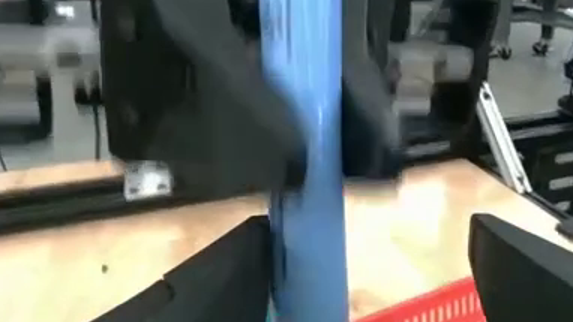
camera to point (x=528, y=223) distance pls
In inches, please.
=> 19.4 in
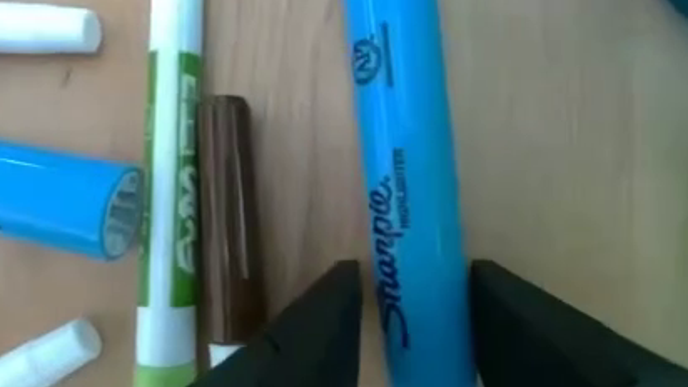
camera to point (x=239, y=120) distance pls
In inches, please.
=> 3.8 in
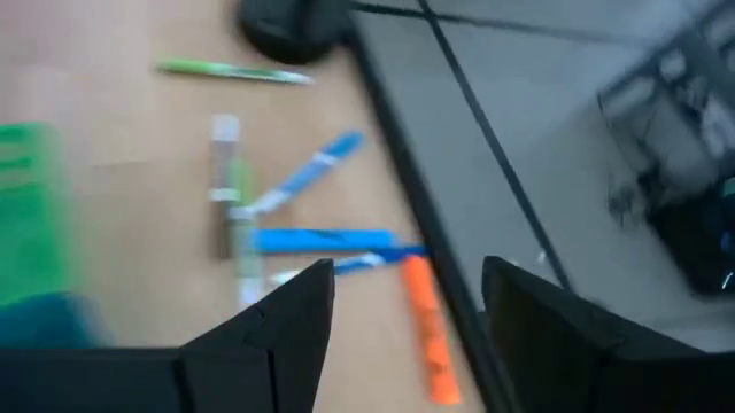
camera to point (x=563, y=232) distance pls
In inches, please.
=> 67.1 in
